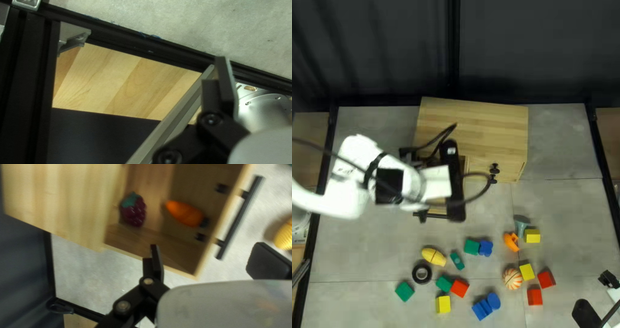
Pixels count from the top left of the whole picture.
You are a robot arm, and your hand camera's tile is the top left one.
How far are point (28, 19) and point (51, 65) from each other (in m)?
0.048

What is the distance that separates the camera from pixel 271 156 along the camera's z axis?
70mm

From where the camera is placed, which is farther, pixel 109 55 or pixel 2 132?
pixel 109 55

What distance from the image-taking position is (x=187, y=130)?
0.109m

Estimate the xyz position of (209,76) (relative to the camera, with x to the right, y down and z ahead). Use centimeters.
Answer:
(7.8, -0.7, 34.4)

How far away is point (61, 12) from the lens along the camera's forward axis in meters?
0.270

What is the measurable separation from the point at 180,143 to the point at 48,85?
0.467 feet

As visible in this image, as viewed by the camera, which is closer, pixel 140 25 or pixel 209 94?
pixel 209 94

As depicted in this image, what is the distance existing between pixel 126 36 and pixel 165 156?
212 millimetres

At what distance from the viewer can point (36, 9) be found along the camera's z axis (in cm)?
25.1

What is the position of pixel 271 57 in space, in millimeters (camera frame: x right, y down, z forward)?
(180, -35, 388)

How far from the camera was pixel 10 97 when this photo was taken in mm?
194

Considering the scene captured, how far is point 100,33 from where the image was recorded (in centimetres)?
28.4

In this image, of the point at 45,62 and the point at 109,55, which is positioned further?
the point at 109,55

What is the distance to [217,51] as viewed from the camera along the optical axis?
0.360m

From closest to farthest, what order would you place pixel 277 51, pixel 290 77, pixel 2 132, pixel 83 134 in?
pixel 2 132 < pixel 277 51 < pixel 290 77 < pixel 83 134

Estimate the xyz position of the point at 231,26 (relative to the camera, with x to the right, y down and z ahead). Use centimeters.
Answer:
(10.4, -6.7, 33.0)

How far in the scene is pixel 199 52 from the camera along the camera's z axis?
0.349 metres

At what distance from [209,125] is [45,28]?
19.4cm

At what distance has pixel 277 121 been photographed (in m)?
0.432

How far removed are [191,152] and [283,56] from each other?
351 mm

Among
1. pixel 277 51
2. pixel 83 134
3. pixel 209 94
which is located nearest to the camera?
pixel 209 94

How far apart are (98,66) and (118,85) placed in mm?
46
